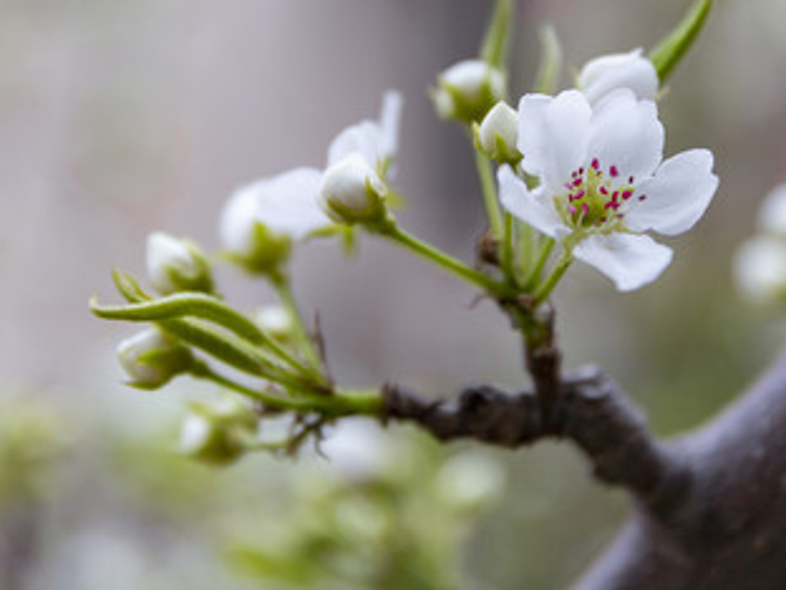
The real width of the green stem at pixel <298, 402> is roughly 0.2 centimeters.
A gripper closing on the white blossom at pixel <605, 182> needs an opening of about 2.6 centimeters.
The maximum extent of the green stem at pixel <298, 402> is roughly 2.8 centimeters.
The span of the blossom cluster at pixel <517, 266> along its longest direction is 9.4 centimeters.
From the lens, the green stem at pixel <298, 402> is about 27.0 centimeters away.
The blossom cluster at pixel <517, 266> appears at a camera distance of 27.5 centimeters.
